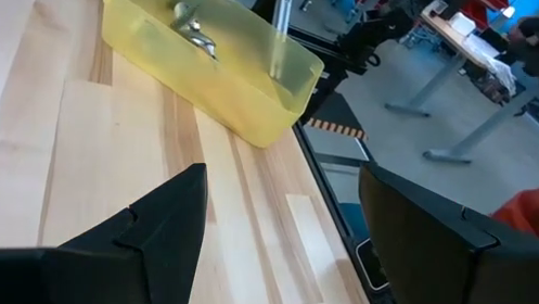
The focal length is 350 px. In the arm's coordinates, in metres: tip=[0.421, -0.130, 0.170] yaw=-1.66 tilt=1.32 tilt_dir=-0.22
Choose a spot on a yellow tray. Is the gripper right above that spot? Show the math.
Yellow tray: pixel (228, 54)
Spot straight below the gripper: below the image
Offset right in the image ≈ 0.031 m
Offset up in the image ≈ 0.404 m
Image right, in the arm's axes = (cos(yaw), sin(yaw)) = (cos(-1.66), sin(-1.66)) = (-0.089, -0.996)
Image up, in the arm's axes = (-sin(yaw), cos(yaw)) = (0.996, -0.089)
Move = offset right × image right + offset up × image up = 0.031 × (-0.089, -0.996) + 0.404 × (0.996, -0.089) = (0.400, -0.067) m
Goal = tip + move = (0.421, -0.130) + (0.400, -0.067) = (0.821, -0.197) m
Distance to move = √(0.400² + (-0.067)²) = 0.406 m
Lined up (within 0.02 m)? 0.406 ≥ 0.02, so no
